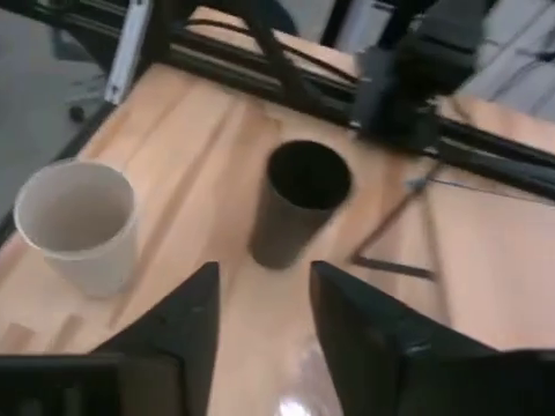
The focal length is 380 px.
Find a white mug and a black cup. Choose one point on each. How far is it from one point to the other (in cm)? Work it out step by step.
White mug: pixel (74, 203), depth ≈ 32.1 cm
Black cup: pixel (305, 190), depth ≈ 34.3 cm
Offset in the image plane ≈ 20.3 cm
Depth offset = 34.3 - 32.1 = 2.2 cm
Straight-line distance = √(offset in the image plane² + depth offset²) = √(20.3² + 2.2²) = 20.4 cm
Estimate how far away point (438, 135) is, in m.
0.526
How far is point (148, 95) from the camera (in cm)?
52.7
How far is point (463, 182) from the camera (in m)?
0.506
